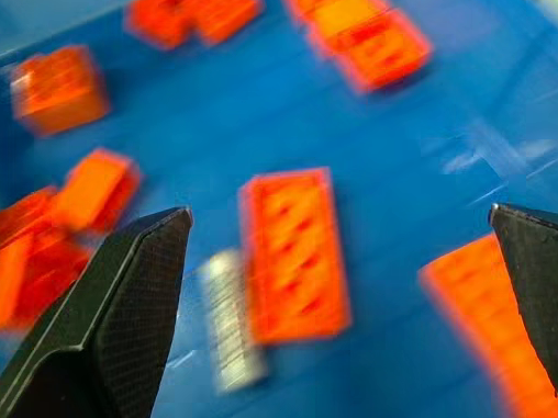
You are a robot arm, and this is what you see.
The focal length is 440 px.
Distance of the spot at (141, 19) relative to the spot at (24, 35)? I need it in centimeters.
6.9 centimetres
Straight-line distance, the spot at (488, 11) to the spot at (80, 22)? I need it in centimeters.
22.0 centimetres
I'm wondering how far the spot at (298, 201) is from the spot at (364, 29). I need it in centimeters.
9.6 centimetres
